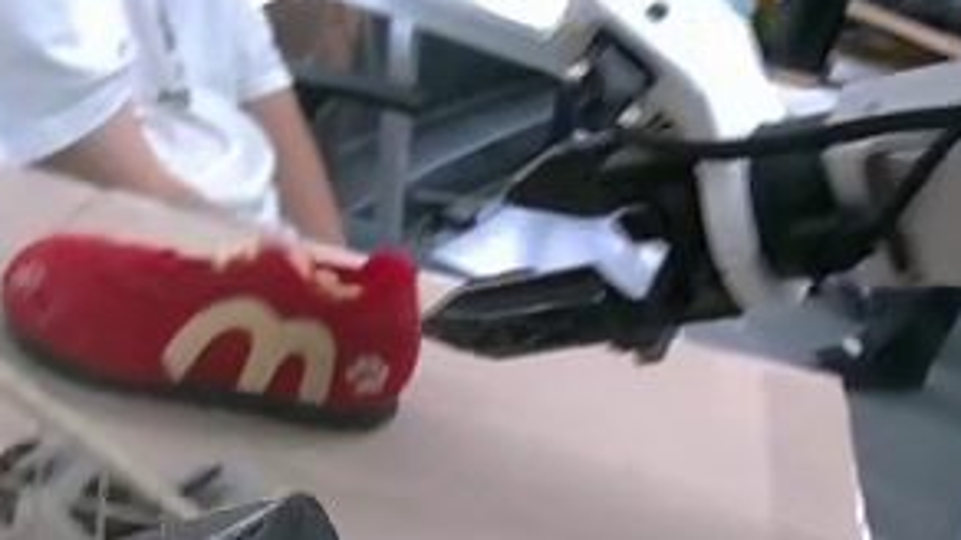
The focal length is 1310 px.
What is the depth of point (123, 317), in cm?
49.1
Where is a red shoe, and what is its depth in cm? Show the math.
Location: (271, 330)
Edges: (5, 298), (420, 347)
Size in pixels = sqrt((420 - 5)^2 + (347 - 298)^2) = 418 px
Actual size: about 16.1 cm
Distance from the camera = focal length * actual size / size in pixels = 1310 * 16.1 / 418 = 50.5 cm
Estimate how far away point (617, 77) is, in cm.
38.8
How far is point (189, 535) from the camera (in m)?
0.082
